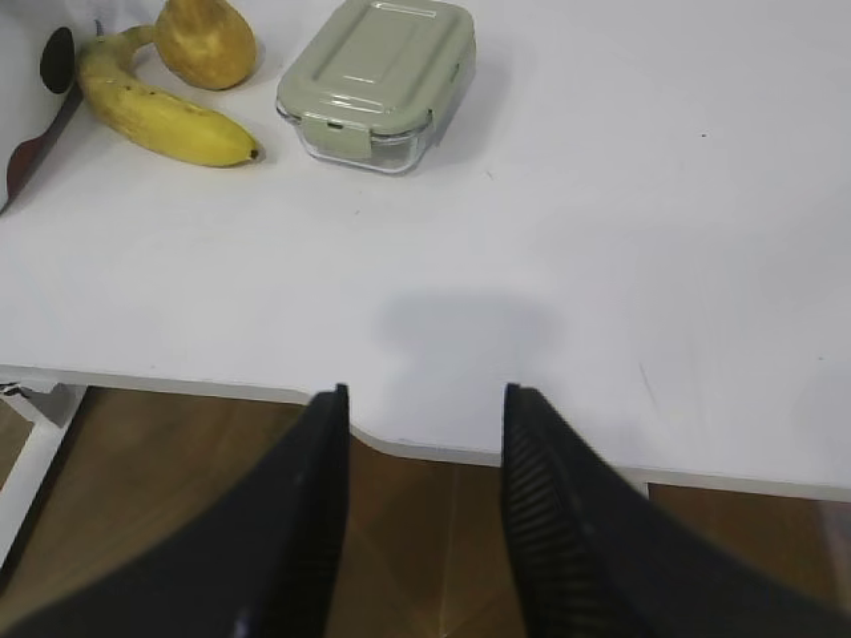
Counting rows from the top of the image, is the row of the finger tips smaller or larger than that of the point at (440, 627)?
smaller
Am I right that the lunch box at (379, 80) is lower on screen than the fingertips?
no
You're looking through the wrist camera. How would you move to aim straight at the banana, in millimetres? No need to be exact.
173 millimeters left / 2 millimeters up
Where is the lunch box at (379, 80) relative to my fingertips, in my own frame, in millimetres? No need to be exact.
21 millimeters left / 25 millimeters up / 336 millimeters forward
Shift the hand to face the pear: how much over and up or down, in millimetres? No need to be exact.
147 millimeters left / 42 millimeters up
